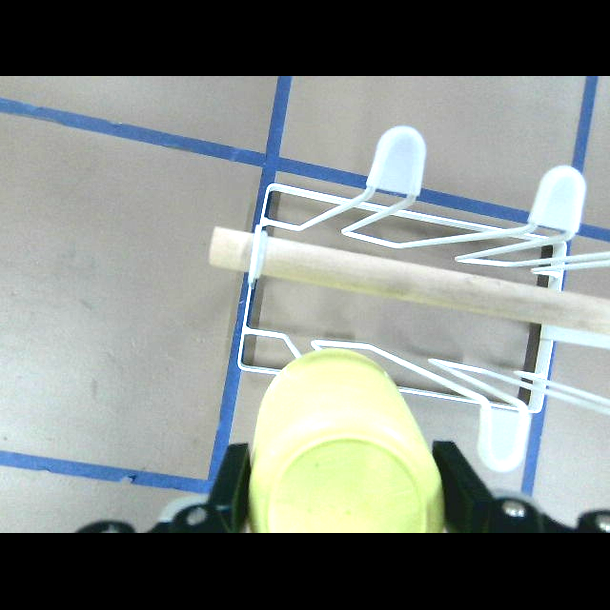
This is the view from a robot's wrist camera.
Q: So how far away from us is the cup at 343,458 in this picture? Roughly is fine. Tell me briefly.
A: The cup at 343,458 sits 0.14 m from the camera.
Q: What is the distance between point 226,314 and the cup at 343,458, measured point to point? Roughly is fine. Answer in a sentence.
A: A straight line from point 226,314 to the cup at 343,458 would be 0.20 m long.
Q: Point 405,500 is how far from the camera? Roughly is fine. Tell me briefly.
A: The z-distance from the camera to point 405,500 is 0.14 m.
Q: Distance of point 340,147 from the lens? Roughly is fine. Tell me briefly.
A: The distance from the camera to point 340,147 is 0.33 m.
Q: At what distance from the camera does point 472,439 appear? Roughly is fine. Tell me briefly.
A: From the lens, point 472,439 is about 0.34 m away.
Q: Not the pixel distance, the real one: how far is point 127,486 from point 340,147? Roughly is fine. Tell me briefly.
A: From point 127,486 to point 340,147 it is 0.29 m.
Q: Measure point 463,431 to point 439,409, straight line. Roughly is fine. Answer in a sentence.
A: The actual distance between point 463,431 and point 439,409 is close to 0.03 m.
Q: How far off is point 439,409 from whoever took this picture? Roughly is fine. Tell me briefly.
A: The photo places point 439,409 at a depth of 0.33 m.
